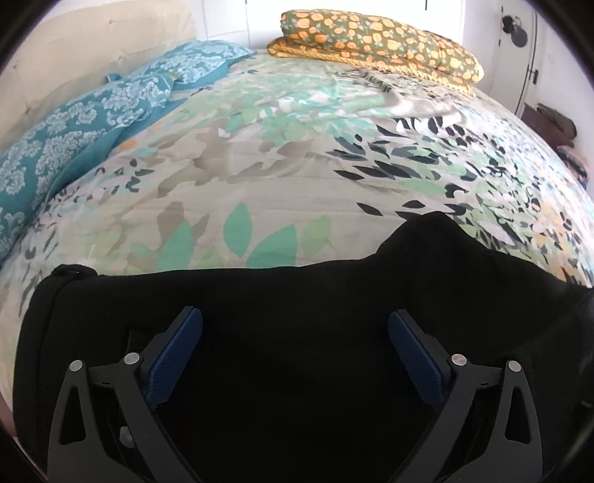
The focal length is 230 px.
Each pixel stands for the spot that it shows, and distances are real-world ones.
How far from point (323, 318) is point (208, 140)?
0.293 metres

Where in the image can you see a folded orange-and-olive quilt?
(378, 44)

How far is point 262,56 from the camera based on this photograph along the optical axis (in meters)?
0.853

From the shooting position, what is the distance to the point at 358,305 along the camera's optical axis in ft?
0.359

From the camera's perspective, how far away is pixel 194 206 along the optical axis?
0.199m

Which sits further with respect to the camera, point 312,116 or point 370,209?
point 312,116

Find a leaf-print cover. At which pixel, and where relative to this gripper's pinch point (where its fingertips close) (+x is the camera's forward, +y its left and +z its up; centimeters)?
(259, 178), offset (9.4, 3.4, 10.3)

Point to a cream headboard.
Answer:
(74,51)

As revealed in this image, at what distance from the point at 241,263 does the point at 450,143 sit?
0.386m

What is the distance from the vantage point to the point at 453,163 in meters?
0.259

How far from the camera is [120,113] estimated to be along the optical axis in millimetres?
341

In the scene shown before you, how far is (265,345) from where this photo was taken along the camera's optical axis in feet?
0.329

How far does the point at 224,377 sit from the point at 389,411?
7.9cm

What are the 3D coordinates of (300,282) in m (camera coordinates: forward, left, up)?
(0.119, -0.004, -0.019)

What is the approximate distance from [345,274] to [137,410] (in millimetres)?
111

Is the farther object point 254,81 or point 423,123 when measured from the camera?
point 254,81

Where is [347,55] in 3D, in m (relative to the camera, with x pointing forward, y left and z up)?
(0.706, -0.229, 0.809)

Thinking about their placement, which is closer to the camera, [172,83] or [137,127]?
[137,127]

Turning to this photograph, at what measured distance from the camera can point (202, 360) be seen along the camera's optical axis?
0.098m

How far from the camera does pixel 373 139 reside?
287mm
